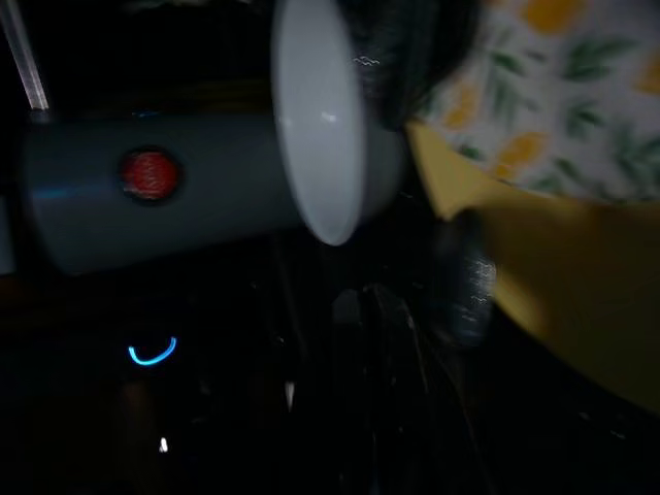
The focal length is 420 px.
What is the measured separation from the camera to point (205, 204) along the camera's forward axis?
0.34 m

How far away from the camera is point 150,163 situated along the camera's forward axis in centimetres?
32.6

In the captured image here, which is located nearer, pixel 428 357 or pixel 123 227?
pixel 428 357

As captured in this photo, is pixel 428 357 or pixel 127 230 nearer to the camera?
pixel 428 357

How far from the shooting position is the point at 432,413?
67mm

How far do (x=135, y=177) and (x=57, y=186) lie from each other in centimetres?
5.4

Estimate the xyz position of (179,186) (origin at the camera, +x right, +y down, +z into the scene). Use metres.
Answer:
(-0.123, -0.049, 0.333)

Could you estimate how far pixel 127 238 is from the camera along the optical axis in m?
0.33

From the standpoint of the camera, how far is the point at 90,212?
31.6cm

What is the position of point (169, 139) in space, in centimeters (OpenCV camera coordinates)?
(-13.3, -8.7, 33.8)

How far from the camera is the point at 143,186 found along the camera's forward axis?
32.4 cm

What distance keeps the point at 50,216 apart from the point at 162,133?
0.10 metres

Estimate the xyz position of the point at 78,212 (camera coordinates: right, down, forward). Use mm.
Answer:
(-192, -26, 313)

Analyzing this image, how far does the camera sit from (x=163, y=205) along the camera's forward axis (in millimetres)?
332

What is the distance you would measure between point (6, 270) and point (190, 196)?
0.26m

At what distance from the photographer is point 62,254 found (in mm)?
319

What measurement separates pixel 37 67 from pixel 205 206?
0.18 m

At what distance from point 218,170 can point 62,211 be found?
118mm

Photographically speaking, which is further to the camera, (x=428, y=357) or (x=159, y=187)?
(x=159, y=187)

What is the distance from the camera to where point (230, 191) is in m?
0.35

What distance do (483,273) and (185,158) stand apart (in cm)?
26.0
